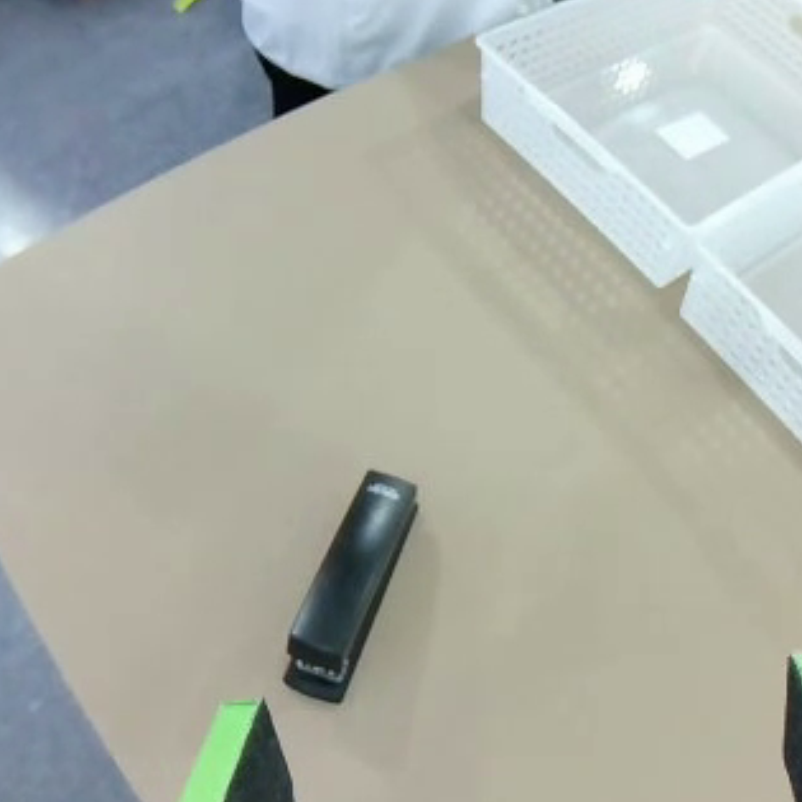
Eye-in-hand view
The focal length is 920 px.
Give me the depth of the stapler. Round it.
Around 17 inches.
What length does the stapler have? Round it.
My estimate is 5 inches.
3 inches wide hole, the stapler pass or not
yes
